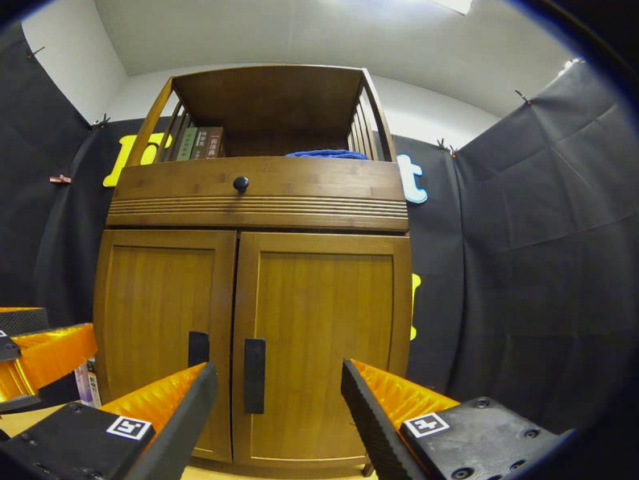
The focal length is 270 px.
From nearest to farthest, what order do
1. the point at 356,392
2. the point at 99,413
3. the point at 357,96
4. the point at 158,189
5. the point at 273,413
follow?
the point at 99,413
the point at 356,392
the point at 273,413
the point at 158,189
the point at 357,96

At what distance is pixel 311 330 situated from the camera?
1.166 ft

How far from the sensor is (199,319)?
0.34 meters

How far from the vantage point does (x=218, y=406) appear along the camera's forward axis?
0.31 meters

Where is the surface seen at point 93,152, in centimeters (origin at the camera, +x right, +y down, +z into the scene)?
(-95.1, -45.8, 73.6)

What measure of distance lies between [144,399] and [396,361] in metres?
0.36

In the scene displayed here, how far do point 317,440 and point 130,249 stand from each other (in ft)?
1.62

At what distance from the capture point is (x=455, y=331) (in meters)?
0.97

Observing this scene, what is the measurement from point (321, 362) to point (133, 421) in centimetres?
32.6

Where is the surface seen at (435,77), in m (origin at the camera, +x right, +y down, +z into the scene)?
(1.051, -1.528, 1.601)

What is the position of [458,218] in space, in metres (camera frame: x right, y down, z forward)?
(0.664, -0.118, 1.093)

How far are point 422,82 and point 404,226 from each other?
2111mm

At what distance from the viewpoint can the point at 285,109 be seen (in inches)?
28.57

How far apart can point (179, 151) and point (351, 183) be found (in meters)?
0.53

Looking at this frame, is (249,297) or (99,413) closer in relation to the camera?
(99,413)

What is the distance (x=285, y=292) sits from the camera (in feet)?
1.20

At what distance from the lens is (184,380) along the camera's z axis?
0.11m

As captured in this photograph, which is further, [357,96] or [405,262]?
[357,96]

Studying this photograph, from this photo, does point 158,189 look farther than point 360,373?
Yes

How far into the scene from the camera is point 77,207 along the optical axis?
668 millimetres

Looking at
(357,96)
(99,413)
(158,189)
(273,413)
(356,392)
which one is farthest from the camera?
(357,96)

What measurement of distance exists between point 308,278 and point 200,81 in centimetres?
69.8

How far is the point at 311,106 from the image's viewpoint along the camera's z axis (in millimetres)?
722
